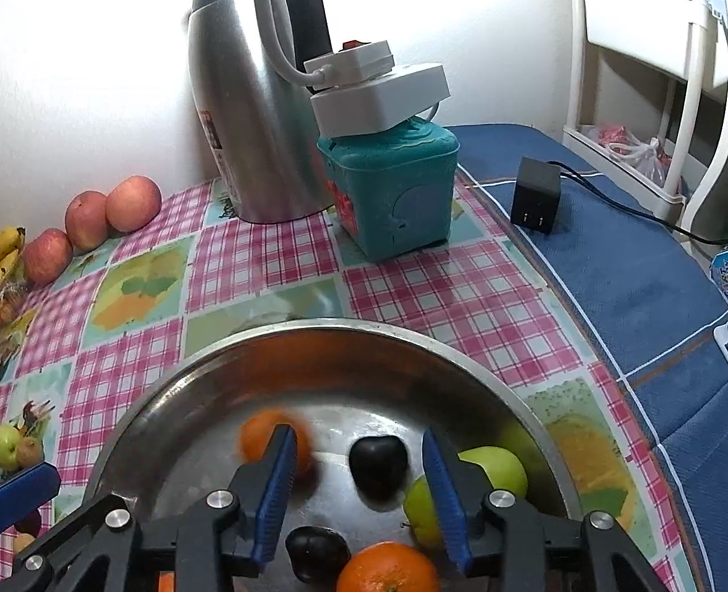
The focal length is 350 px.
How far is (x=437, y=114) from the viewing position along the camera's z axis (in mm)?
440

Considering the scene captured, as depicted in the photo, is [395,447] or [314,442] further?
[314,442]

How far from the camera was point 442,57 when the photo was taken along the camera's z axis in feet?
1.262

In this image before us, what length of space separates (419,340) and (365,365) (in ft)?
0.102

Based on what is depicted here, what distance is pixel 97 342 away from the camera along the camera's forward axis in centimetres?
23.7

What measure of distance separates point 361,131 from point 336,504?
0.201 meters

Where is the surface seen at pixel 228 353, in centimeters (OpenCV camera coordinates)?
(-7.2, 2.9, 17.4)

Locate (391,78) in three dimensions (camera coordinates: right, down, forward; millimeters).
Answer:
(17, -133, 181)

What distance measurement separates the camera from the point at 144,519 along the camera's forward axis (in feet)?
0.429

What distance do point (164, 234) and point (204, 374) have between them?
23.9cm

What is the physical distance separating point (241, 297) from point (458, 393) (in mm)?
169

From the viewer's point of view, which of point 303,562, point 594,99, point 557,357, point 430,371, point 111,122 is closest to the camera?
point 303,562

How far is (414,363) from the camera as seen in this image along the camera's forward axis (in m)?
0.162

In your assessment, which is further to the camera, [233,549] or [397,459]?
[397,459]

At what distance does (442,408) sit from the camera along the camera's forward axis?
15.6cm

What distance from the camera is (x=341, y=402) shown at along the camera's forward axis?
0.176 metres

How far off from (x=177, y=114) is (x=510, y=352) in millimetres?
443

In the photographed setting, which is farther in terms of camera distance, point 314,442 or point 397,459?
point 314,442

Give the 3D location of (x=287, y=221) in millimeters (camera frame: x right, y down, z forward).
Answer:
(-69, -70, 311)

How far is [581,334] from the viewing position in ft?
0.624

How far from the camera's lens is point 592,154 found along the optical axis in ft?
1.295

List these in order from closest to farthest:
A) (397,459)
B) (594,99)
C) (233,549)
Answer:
(233,549) → (397,459) → (594,99)

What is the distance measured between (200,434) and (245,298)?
4.19 inches
